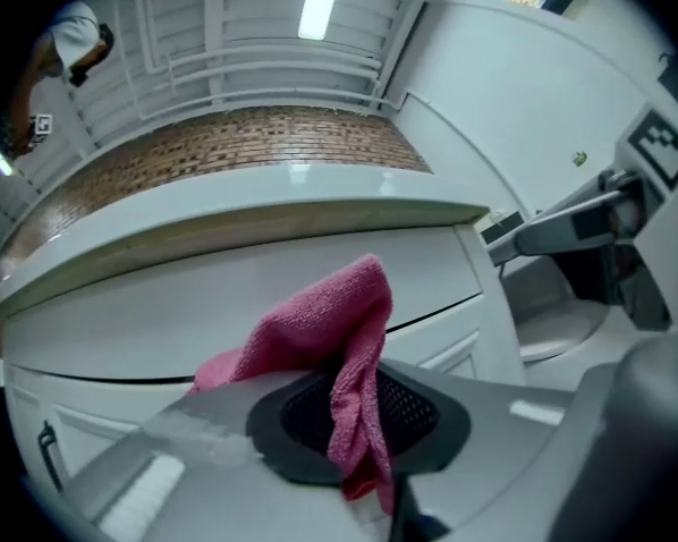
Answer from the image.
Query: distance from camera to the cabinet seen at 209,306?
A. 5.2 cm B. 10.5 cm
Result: B.
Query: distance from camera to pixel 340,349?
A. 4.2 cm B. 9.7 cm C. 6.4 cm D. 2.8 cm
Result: B.
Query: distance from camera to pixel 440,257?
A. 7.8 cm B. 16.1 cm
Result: B.
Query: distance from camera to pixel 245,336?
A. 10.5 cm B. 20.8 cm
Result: A.
